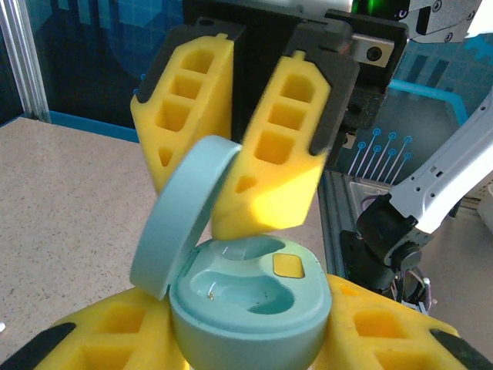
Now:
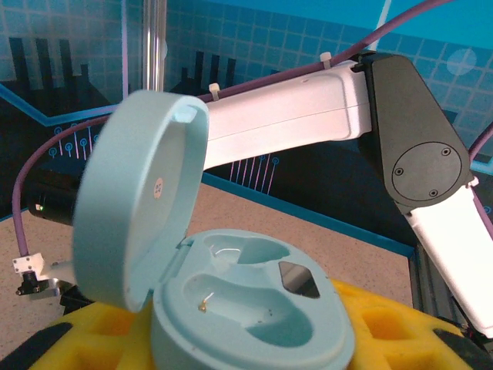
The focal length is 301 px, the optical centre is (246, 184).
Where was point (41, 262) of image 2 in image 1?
out of view
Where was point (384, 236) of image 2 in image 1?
hidden
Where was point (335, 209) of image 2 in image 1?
hidden
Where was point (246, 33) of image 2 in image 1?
out of view
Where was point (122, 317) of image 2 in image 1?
moved
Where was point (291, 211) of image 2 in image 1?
hidden
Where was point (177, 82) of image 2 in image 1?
[47, 14]
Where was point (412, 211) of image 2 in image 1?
moved
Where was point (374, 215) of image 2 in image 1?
hidden
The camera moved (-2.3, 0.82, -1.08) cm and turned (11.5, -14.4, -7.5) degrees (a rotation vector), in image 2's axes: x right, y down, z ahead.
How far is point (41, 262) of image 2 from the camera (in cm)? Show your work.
Match in image 1: out of view, so can't triangulate
Depth ~ 31.5 cm
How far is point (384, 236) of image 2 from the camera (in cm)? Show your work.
Match in image 1: hidden, so can't triangulate
Depth ~ 69.8 cm
